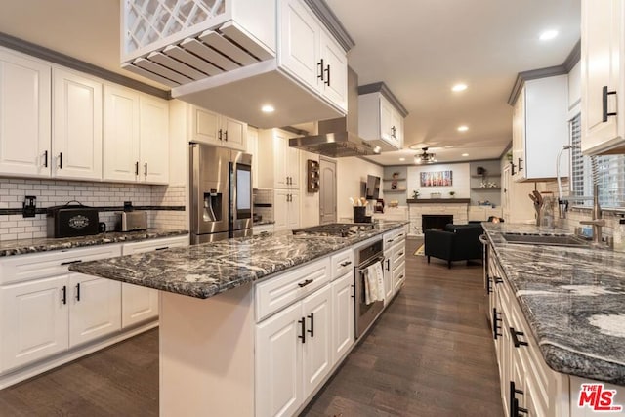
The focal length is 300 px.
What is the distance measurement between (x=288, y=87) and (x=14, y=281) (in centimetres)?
227

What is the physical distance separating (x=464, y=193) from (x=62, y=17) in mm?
10067

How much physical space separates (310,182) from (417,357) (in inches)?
128

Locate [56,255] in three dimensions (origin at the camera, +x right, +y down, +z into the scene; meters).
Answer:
(-1.91, 0.35, 2.24)

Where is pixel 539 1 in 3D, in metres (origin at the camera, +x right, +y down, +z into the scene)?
(1.52, -1.39, 2.01)

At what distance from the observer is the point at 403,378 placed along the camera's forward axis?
207cm

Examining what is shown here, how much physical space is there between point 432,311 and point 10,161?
404 centimetres

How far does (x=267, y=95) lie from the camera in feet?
6.66

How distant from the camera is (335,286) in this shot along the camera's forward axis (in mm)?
2035

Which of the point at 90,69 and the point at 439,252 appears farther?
the point at 439,252

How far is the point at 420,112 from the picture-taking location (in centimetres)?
448

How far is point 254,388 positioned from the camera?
1.28 meters

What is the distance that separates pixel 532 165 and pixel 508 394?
2518 mm

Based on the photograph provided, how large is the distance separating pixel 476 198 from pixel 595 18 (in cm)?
918

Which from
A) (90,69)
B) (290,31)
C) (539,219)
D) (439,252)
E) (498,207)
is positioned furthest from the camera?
(498,207)

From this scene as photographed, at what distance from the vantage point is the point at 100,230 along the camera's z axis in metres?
2.98

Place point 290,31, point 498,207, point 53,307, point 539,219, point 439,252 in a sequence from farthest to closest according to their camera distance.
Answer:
point 498,207
point 439,252
point 539,219
point 53,307
point 290,31

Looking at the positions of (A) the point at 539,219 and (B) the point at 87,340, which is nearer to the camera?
(B) the point at 87,340

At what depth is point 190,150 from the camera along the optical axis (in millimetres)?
3244

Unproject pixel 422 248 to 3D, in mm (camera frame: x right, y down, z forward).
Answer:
(2744, 1000, 7500)

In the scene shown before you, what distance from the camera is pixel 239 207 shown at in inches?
146

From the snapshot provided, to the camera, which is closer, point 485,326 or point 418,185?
point 485,326

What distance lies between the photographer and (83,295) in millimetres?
2404
